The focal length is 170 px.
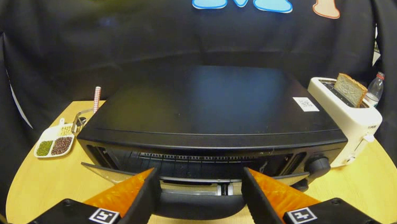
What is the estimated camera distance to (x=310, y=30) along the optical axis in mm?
439

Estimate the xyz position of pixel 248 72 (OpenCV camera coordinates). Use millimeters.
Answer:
(94, -86, 304)

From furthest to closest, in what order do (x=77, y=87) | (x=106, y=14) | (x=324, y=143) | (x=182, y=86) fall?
(x=77, y=87), (x=106, y=14), (x=182, y=86), (x=324, y=143)

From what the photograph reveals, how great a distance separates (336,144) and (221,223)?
0.727ft

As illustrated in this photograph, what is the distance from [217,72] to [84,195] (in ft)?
1.29

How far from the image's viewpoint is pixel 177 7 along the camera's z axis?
15.38 inches

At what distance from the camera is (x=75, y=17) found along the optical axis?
0.35m

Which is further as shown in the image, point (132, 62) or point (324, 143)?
point (132, 62)

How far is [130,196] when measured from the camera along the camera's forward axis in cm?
9.3

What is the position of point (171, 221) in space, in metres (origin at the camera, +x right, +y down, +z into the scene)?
(-0.048, 0.212, 0.224)

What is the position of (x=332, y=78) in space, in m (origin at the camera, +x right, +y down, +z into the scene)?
(0.590, -0.162, 0.556)

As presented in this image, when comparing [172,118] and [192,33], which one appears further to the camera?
[192,33]

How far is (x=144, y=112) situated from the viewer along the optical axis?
0.643ft

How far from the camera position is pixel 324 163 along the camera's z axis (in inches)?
5.78

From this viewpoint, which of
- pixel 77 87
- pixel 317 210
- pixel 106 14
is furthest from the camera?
pixel 77 87

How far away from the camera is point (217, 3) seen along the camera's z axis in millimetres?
389

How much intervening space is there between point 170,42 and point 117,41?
0.547ft

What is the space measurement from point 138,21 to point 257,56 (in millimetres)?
389

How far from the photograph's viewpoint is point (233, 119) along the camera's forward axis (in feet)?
0.59

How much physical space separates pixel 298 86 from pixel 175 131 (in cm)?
22.3

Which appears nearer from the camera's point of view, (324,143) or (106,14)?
(324,143)

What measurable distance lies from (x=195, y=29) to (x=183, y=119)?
376mm

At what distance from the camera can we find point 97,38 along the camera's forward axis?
0.41 meters
